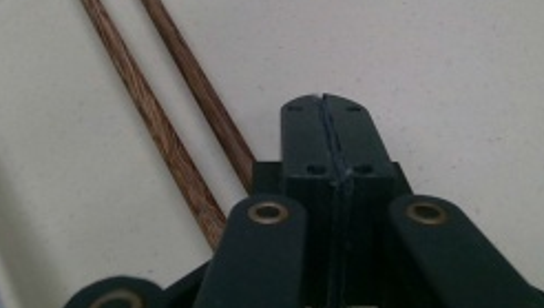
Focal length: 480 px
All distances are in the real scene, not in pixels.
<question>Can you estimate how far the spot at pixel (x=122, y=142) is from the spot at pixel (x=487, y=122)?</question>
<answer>0.091 m</answer>
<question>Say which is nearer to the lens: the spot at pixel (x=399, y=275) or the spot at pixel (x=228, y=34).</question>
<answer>The spot at pixel (x=399, y=275)</answer>
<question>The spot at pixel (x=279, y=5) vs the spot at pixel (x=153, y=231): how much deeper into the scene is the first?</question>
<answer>0.025 m</answer>
